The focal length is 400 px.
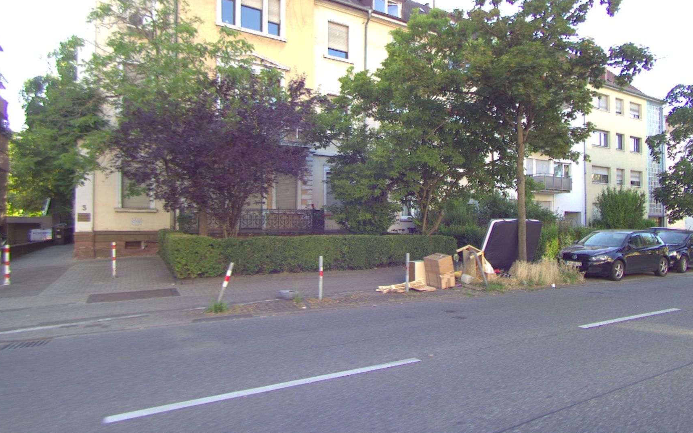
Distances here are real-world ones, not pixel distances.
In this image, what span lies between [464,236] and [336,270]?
6698 mm

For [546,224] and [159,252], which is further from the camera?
[546,224]

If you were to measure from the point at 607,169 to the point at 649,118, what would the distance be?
8284 millimetres

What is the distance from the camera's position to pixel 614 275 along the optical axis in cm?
1178

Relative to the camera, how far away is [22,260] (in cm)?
1424

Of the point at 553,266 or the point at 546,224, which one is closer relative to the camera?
the point at 553,266

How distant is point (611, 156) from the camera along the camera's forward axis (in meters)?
31.5

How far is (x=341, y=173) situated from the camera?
13395 millimetres

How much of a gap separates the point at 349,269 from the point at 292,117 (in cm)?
499

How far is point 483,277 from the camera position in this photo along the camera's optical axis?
991 cm

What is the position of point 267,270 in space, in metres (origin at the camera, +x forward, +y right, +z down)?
(11.67, -2.31, 1.50)

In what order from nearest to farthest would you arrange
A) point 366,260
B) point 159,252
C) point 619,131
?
point 366,260 → point 159,252 → point 619,131

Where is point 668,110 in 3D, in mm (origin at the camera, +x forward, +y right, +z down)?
(21441, 17614, -5562)

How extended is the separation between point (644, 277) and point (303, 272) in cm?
1024

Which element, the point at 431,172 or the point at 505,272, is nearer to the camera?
the point at 505,272

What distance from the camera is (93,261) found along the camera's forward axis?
13.8 meters

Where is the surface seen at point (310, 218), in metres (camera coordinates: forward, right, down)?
(17.16, -1.55, 0.10)

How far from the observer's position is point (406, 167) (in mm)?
14523

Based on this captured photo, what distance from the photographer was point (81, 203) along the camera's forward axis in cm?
1509

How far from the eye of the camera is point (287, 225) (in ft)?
54.6

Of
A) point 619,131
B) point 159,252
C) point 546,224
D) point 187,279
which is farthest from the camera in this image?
point 619,131

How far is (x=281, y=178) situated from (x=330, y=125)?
481 cm

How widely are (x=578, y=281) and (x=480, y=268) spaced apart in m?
2.85
